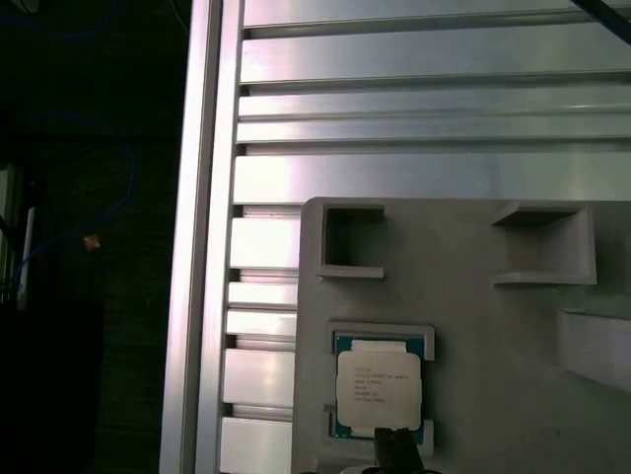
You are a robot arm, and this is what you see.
Estimate how far from the lens the point at <317, 245> is. Tell me briefly.

It's about 7.6 inches away.

The point at <602, 263> to the point at <161, 242>, how far? Tell me briefly.

I get 41.6 inches.

Let me know the depth of the point at <262, 256>. Tell me briefly.

That's 9.3 inches.

So how far away from us is the point at <129, 258> in this picture? Tell me briefly.

Somewhere near 43.0 inches.

